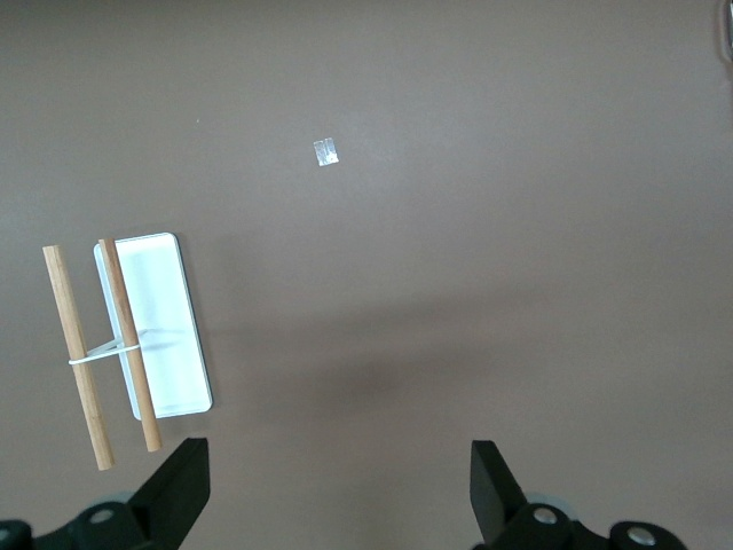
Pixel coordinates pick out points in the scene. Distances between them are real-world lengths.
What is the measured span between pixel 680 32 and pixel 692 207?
8.22 inches

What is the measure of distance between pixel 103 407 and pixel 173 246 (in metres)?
0.244

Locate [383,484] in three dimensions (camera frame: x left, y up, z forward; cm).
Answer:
(-1.8, -27.9, 60.4)

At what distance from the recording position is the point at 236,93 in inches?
21.22

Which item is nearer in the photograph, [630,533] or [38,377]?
[630,533]

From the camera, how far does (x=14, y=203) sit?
1.835 feet

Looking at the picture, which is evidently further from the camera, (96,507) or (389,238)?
(389,238)

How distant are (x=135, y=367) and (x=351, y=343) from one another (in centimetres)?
25.1

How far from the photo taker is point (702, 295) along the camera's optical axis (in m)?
0.565

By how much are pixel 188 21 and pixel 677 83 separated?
0.595 meters

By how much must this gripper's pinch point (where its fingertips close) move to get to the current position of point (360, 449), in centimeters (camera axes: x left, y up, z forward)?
(0.3, -16.7, 43.4)

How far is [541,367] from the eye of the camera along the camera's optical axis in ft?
1.903

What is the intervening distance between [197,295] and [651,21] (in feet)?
2.127

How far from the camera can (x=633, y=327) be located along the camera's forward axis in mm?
572

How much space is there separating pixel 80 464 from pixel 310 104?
1.886 feet

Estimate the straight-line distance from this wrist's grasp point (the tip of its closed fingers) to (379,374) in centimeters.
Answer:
42.4

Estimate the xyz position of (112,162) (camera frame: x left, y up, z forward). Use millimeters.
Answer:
(322, 148, 551)

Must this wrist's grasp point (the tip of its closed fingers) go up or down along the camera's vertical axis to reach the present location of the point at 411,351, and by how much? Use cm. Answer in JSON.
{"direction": "down", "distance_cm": 3.0}

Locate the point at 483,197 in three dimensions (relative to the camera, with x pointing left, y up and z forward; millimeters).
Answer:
(-142, 103, 552)

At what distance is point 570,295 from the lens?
56.7 centimetres

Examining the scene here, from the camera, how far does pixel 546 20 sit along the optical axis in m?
0.524

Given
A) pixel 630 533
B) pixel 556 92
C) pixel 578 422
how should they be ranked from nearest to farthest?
pixel 630 533, pixel 556 92, pixel 578 422

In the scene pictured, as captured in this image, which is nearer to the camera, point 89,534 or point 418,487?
point 89,534

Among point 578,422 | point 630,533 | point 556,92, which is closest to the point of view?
point 630,533

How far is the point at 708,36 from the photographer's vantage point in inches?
20.71

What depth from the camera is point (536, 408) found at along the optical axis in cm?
58.7

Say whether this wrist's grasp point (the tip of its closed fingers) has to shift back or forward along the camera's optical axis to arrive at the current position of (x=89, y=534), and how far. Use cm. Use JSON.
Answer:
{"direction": "back", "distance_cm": 6.8}
